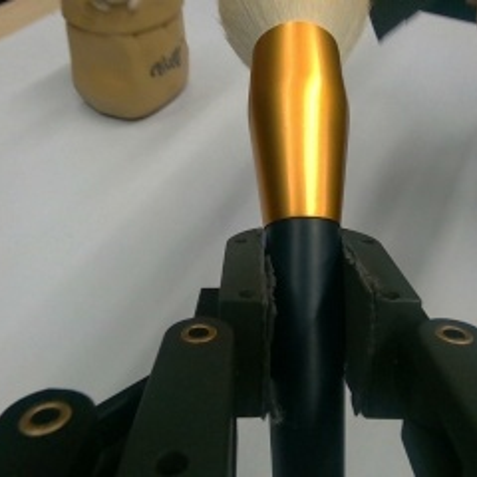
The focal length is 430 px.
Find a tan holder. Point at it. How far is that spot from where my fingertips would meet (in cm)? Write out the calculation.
Where the fingertips would meet: pixel (299, 267), depth ≈ 11.4 cm
Tan holder: pixel (124, 48), depth ≈ 26.5 cm
Ahead = object depth − fingertip depth = 26.5 − 11.4 = 15.1 cm
Right of the fingertips ≈ -9.5 cm
Down from the fingertips ≈ -12.5 cm
Total distance = √(ahead² + right² + down²) = √(15.1² + (-9.5)² + (-12.5)²) = 21.8 cm
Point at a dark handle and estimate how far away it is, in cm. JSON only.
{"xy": [309, 289], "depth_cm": 8.2}
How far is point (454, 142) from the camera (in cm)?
30.5
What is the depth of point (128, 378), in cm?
18.9
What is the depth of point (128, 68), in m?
0.274
